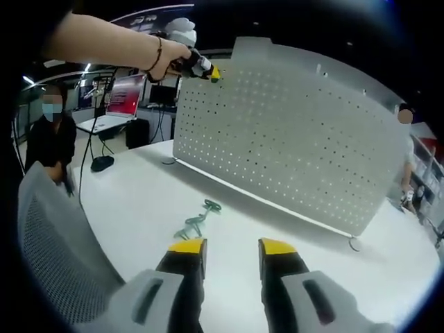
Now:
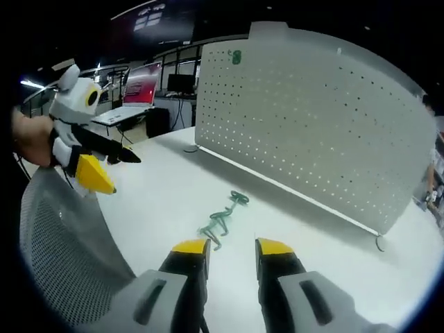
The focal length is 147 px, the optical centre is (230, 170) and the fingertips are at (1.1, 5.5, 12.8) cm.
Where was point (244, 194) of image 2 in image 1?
[217, 203]
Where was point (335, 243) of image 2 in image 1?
[307, 245]
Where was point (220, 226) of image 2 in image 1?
[194, 231]
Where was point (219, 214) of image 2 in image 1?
[193, 219]
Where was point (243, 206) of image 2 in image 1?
[215, 213]
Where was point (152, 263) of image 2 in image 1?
[136, 267]
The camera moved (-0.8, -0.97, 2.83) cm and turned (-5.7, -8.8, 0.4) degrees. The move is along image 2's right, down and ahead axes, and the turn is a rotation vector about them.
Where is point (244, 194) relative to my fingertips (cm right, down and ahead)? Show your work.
In image 1: (217, 203)
Lens distortion: small
Without the rotation = (217, 203) rotated by (5.7, 8.8, -0.4) degrees = (240, 188)
Disparity in y = 188 - 194 = -6 px, too small to triangulate
Depth by eye: about 34.2 cm
Right of the camera: about 3.3 cm
Down from the camera: about 5.8 cm
Offset = (right, down, depth) - fingertips = (3.3, 5.8, 34.2) - (1.1, 5.5, 12.8) = (2.2, 0.3, 21.4) cm
Between the fingers? no
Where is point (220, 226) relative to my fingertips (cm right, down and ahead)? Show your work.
In image 1: (194, 231)
Lens distortion: too large to triangulate
Depth by eye: about 25.6 cm
Right of the camera: about -1.9 cm
Down from the camera: about 10.4 cm
Offset = (right, down, depth) - fingertips = (-1.9, 10.4, 25.6) - (1.1, 5.5, 12.8) = (-3.0, 4.9, 12.8) cm
Between the fingers? no
